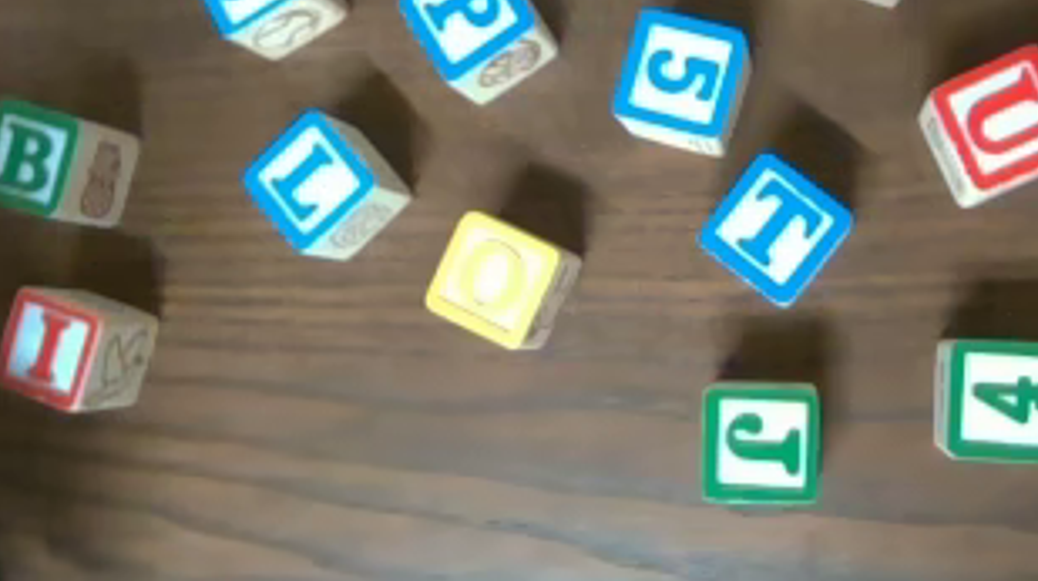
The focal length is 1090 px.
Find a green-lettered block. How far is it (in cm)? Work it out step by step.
Position in the image: (757, 414)
Edges: (760, 384), (760, 505)
Apparent size = 505 - 384 = 121 px
True size ≈ 3.2 cm
Distance from the camera = focal length · true size / apparent size = 1090 · 3.2 / 121 = 28.8 cm
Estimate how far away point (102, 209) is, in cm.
33.9
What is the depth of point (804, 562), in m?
0.313
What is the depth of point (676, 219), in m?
0.320
